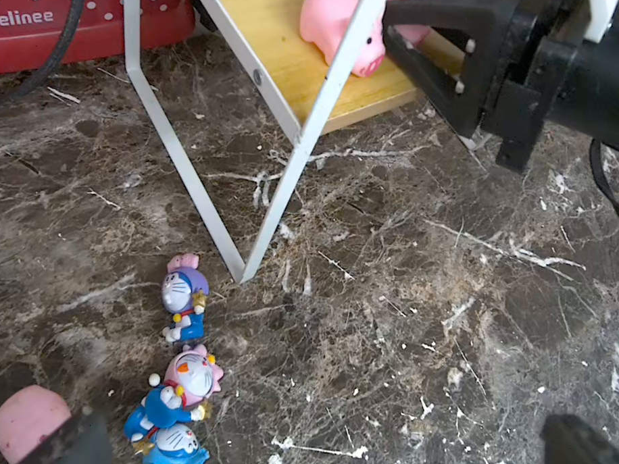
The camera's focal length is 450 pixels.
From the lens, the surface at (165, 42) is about 38.6 cm away.
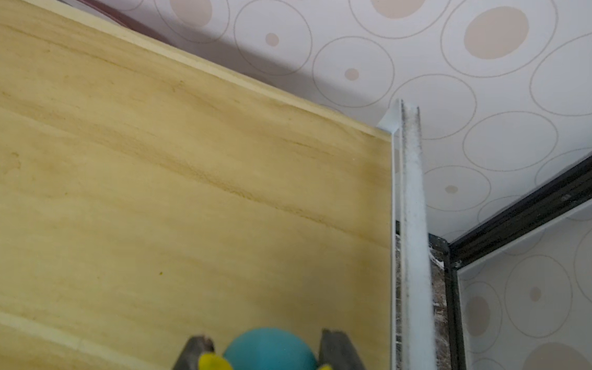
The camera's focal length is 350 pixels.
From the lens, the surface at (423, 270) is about 14.2 cm away.
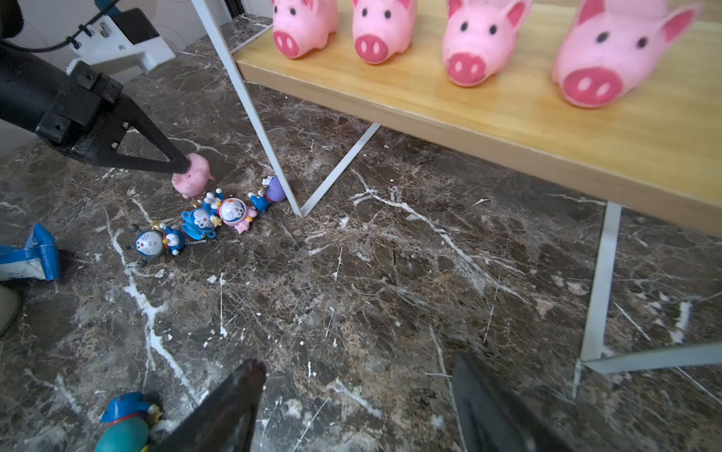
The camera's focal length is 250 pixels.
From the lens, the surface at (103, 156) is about 23.4 cm away.
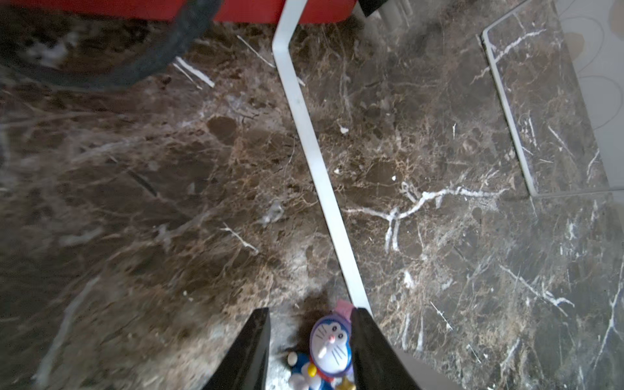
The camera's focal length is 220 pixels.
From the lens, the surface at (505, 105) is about 27.2 cm away.
